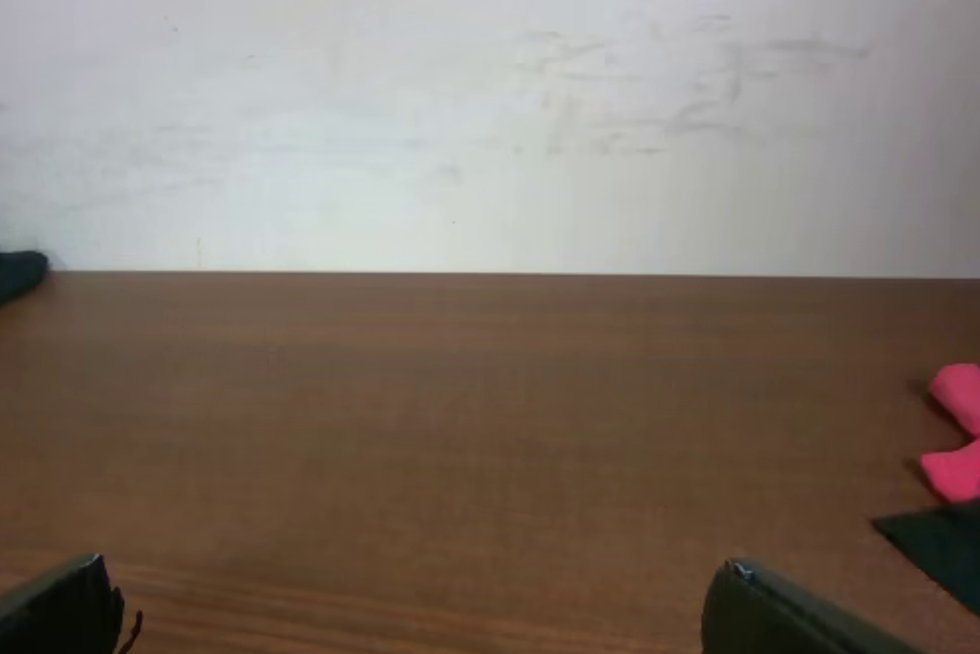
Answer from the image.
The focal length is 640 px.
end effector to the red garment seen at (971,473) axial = 8 inches
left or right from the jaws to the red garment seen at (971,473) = right
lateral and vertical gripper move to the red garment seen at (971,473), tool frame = 11 inches right, then 5 inches down
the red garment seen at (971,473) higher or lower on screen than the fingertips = higher
